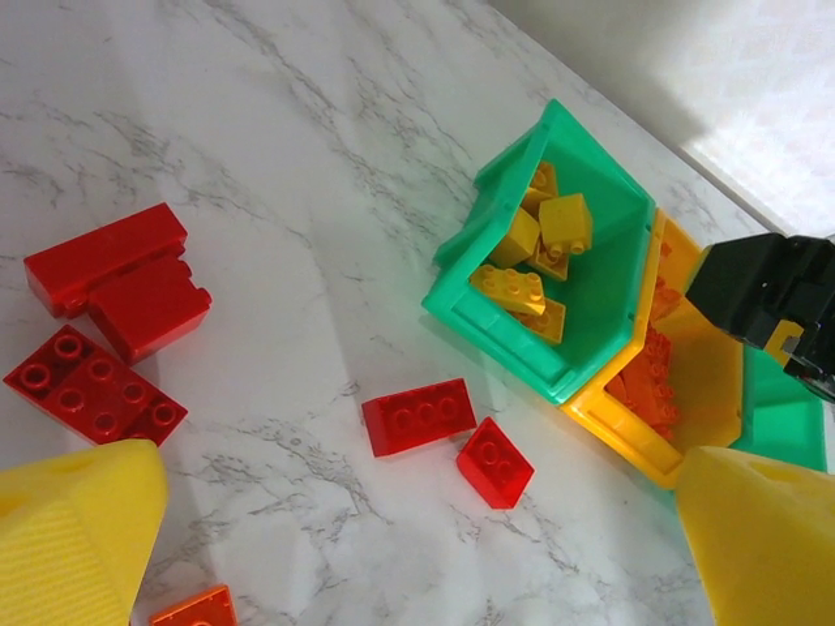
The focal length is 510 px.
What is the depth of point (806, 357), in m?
0.26
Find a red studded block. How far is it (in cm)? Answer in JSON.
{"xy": [412, 417], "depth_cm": 29.1}
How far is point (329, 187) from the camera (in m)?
0.34
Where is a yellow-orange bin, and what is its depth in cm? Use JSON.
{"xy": [706, 368], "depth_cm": 41.1}
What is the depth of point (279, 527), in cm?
25.4
